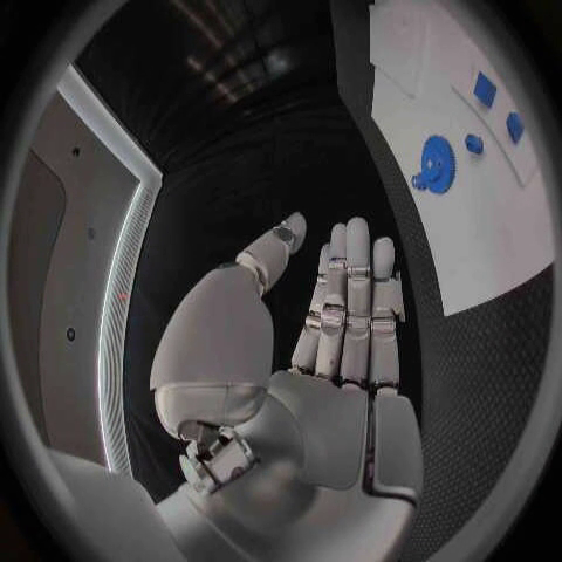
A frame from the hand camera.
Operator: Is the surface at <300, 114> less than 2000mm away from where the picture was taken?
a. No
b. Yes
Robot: b
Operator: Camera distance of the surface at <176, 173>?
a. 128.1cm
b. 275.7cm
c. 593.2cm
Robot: a
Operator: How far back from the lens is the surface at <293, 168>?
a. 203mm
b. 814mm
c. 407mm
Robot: b
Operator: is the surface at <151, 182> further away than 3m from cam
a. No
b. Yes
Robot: a
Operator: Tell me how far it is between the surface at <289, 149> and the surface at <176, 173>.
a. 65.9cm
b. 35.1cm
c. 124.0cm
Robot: c
